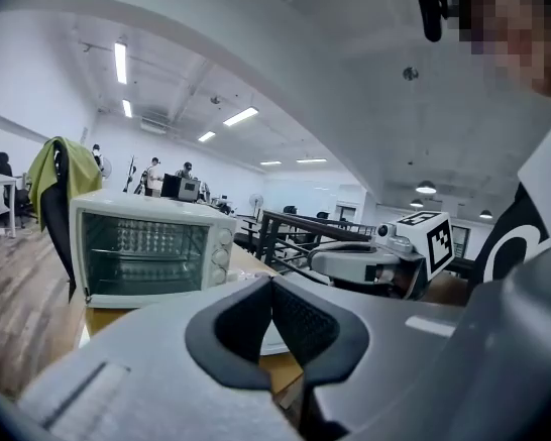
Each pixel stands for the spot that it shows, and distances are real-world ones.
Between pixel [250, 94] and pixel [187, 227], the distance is 3.7 meters.
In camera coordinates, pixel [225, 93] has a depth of 2.8 meters.
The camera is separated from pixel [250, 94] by 2.8 meters.
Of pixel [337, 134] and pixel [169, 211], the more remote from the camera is pixel [337, 134].
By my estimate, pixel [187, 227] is 0.4 meters from the camera.
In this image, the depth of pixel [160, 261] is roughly 0.4 meters.
